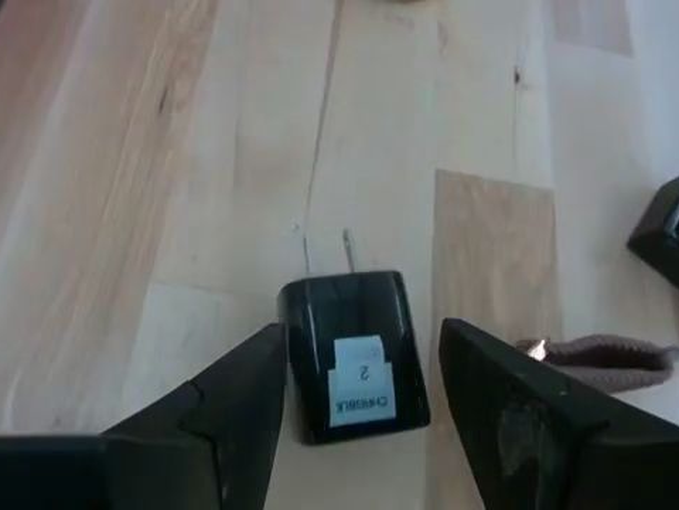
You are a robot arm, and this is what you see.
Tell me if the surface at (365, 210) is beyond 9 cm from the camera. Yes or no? Yes.
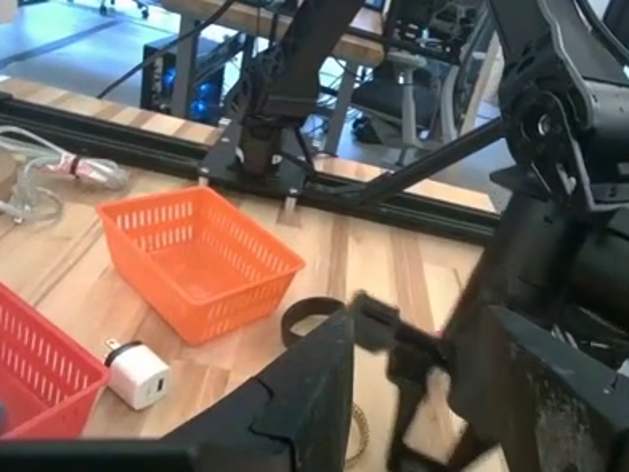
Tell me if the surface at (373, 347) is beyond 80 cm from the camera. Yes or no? No.
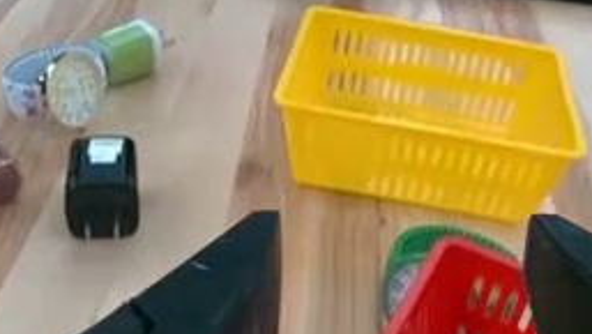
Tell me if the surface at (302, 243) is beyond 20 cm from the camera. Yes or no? Yes.
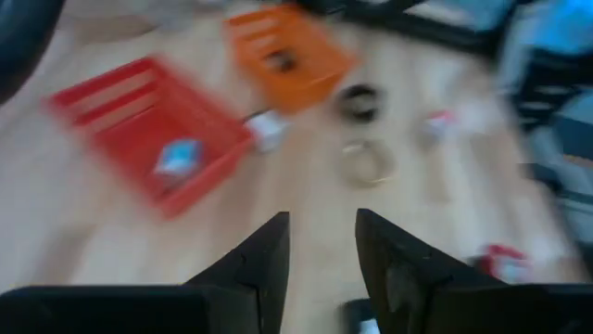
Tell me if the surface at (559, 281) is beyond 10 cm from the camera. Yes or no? Yes.
